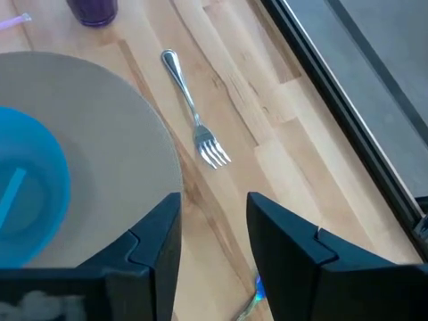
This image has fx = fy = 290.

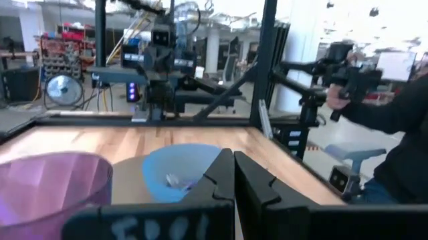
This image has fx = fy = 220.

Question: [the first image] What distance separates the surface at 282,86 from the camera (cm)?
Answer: 43.2

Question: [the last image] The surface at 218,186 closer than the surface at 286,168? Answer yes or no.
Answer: yes

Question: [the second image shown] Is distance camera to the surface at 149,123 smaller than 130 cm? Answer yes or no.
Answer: yes

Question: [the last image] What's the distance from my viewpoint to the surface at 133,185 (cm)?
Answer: 36.6

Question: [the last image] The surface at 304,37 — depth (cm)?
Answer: 375.4

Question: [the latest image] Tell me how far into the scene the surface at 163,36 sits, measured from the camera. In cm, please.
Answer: 53.8

